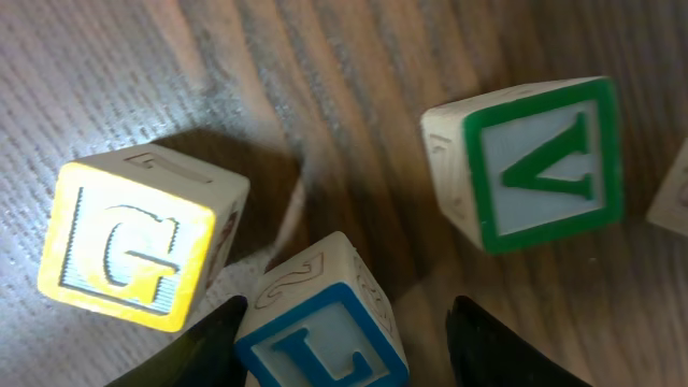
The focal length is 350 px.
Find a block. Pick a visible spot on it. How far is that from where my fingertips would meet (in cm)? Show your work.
Where the fingertips would meet: pixel (343, 317), depth ≈ 9.5 cm
Block: pixel (148, 203), depth ≈ 6.7 cm
Forward = object depth − fingertip depth = 6.7 − 9.5 = -2.8 cm
Right of the fingertips ≈ -3.7 cm
Down from the fingertips ≈ -3.2 cm
Distance = √(forward² + right² + down²) = √((-2.8)² + (-3.7)² + (-3.2)²) = 5.6 cm
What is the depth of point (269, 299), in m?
0.085
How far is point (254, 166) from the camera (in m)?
0.096
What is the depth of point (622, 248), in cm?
10.8
